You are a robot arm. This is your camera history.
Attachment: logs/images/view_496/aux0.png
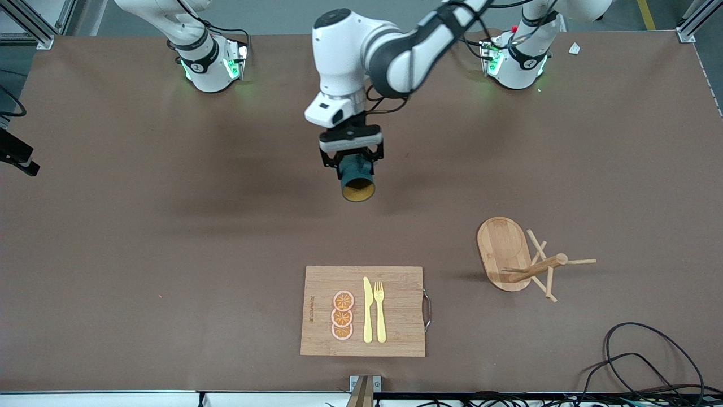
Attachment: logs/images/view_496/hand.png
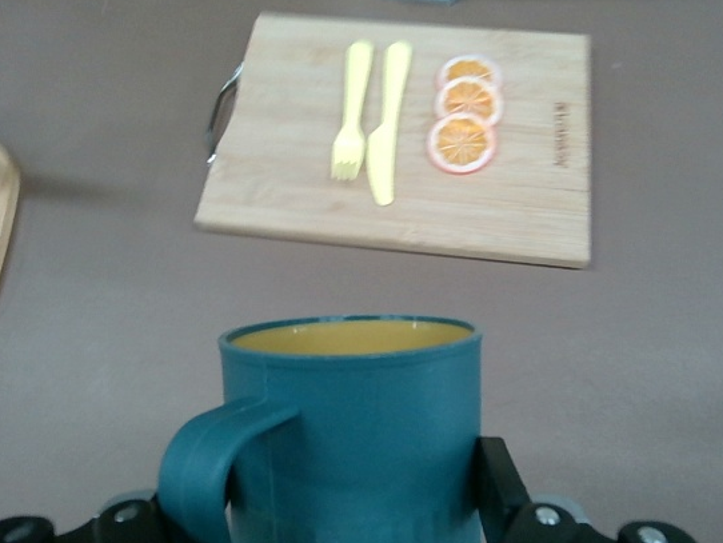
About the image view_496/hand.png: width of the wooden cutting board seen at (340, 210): 321 millimeters
